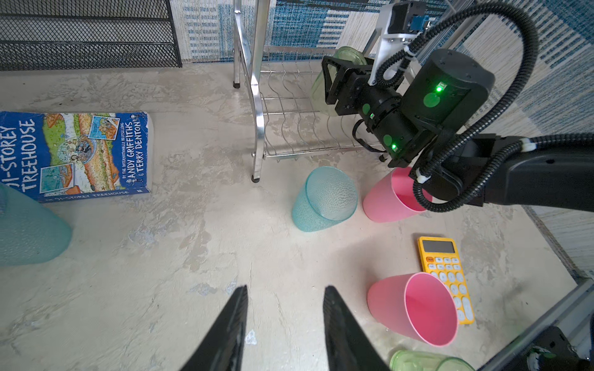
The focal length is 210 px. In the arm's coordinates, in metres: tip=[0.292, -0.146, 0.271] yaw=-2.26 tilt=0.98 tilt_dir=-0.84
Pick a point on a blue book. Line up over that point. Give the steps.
Blue book: pixel (69, 156)
Spot straight below the gripper: (246, 300)
Error right in the image ~ -0.284 m
Error up in the image ~ 0.182 m
Image right, in the arm's axes = (cos(yaw), sin(yaw)) = (cos(-2.26), sin(-2.26)) = (-0.636, -0.772)
Image up, in the arm's axes = (-sin(yaw), cos(yaw)) = (0.772, -0.636)
Move = error right * image right + error up * image up = -0.284 * (-0.636, -0.772) + 0.182 * (0.772, -0.636) = (0.321, 0.103) m
Target = tip + move = (0.292, -0.146) + (0.321, 0.103) = (0.613, -0.043) m
Distance to move = sqrt(0.321**2 + 0.103**2) = 0.337 m
Lined up to begin with (within 0.02 m)? 0.337 >= 0.02, so no
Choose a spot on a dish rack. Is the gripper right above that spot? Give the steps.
Dish rack: pixel (295, 132)
Spot straight below the gripper: (246, 300)
Error right in the image ~ 0.084 m
Error up in the image ~ 0.312 m
Image right, in the arm's axes = (cos(yaw), sin(yaw)) = (cos(-2.26), sin(-2.26)) = (-0.636, -0.772)
Image up, in the arm's axes = (-sin(yaw), cos(yaw)) = (0.772, -0.636)
Move = error right * image right + error up * image up = 0.084 * (-0.636, -0.772) + 0.312 * (0.772, -0.636) = (0.187, -0.263) m
Target = tip + move = (0.292, -0.146) + (0.187, -0.263) = (0.479, -0.409) m
Distance to move = sqrt(0.187**2 + (-0.263)**2) = 0.323 m
Lined up (within 0.02 m)? 0.323 >= 0.02, so no
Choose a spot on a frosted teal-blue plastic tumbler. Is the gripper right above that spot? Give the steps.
Frosted teal-blue plastic tumbler: pixel (335, 187)
Spot straight below the gripper: (246, 300)
Error right in the image ~ 0.106 m
Error up in the image ~ 0.131 m
Image right, in the arm's axes = (cos(yaw), sin(yaw)) = (cos(-2.26), sin(-2.26)) = (-0.636, -0.772)
Image up, in the arm's axes = (-sin(yaw), cos(yaw)) = (0.772, -0.636)
Move = error right * image right + error up * image up = 0.106 * (-0.636, -0.772) + 0.131 * (0.772, -0.636) = (0.034, -0.165) m
Target = tip + move = (0.292, -0.146) + (0.034, -0.165) = (0.326, -0.311) m
Distance to move = sqrt(0.034**2 + (-0.165)**2) = 0.168 m
Lined up (within 0.02 m)? 0.168 >= 0.02, so no
